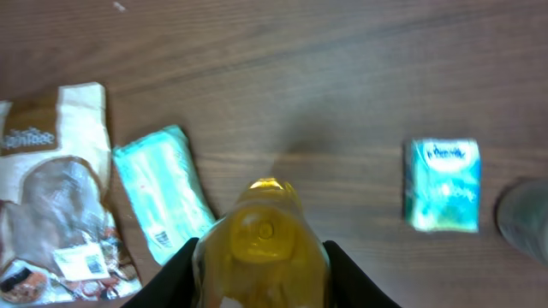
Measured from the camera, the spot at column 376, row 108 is 0.256 metres away.
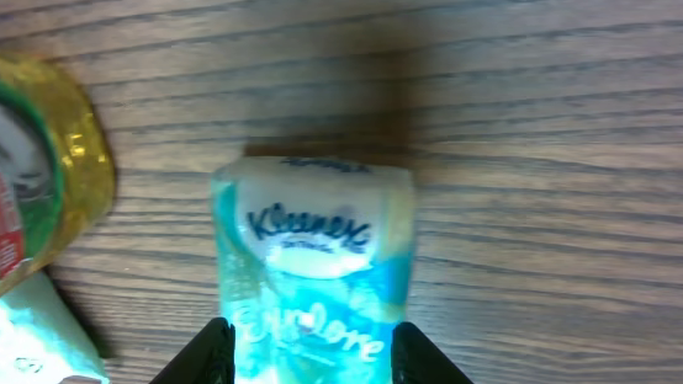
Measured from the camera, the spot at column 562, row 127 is 0.111 metres away.
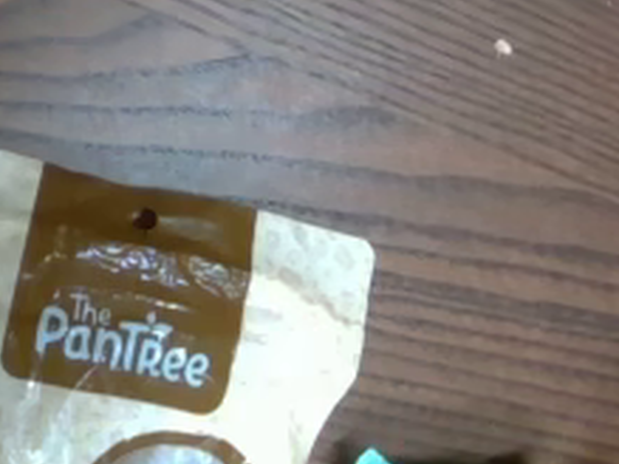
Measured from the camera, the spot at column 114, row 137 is 0.288 metres away.
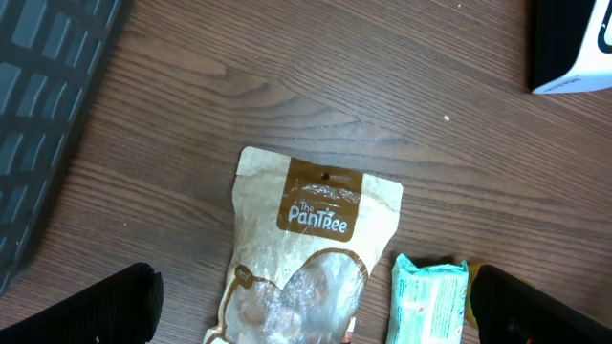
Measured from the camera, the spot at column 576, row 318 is 0.063 metres away.
